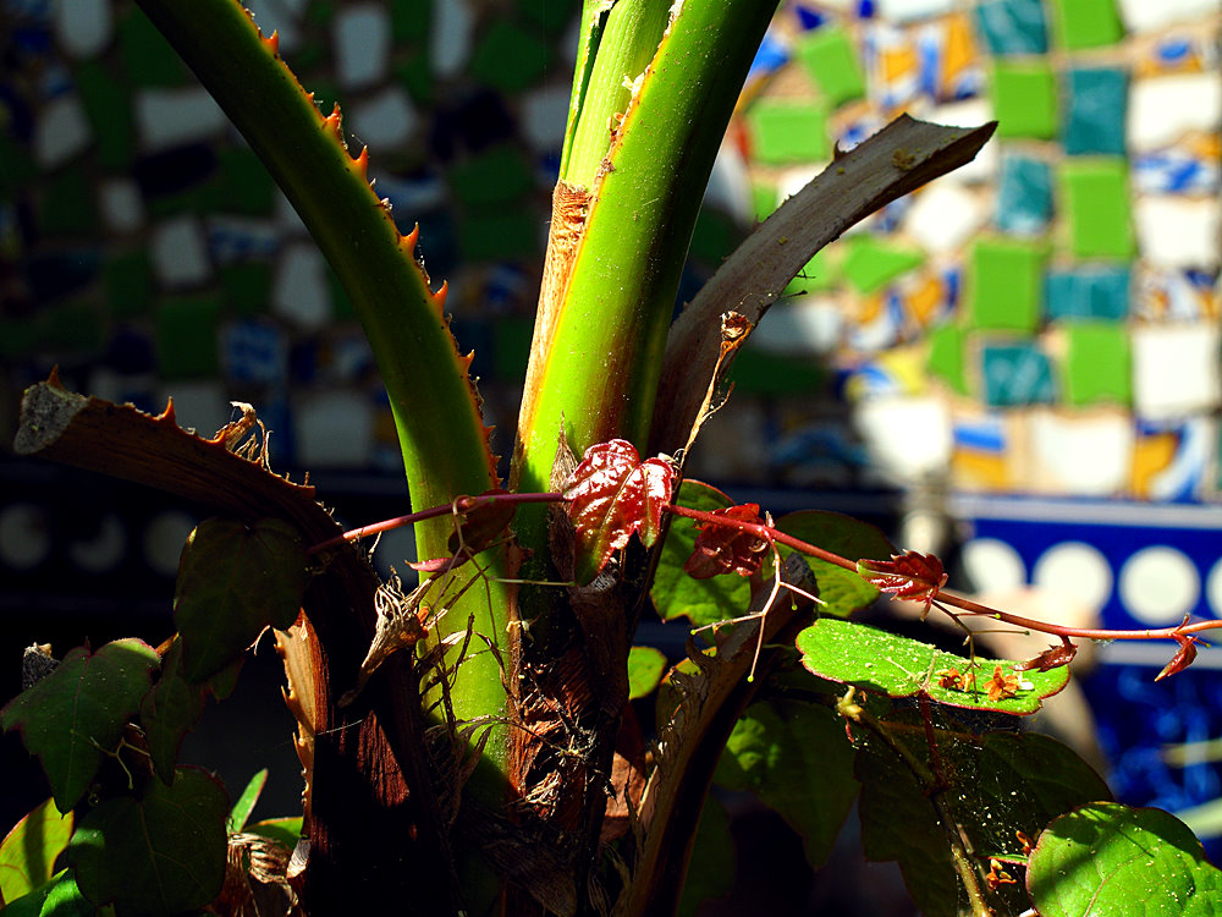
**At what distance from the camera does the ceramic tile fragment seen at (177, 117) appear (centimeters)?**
Approx. 81.0 centimeters

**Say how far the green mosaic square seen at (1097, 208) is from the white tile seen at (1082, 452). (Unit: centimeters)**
Approx. 10.7 centimeters

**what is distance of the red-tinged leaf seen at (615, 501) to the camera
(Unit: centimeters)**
Approx. 34.0 centimeters

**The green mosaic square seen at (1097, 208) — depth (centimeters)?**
Approx. 70.6 centimeters

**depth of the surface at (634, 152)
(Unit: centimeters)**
Approx. 34.5 centimeters

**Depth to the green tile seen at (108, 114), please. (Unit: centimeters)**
Approx. 81.6 centimeters

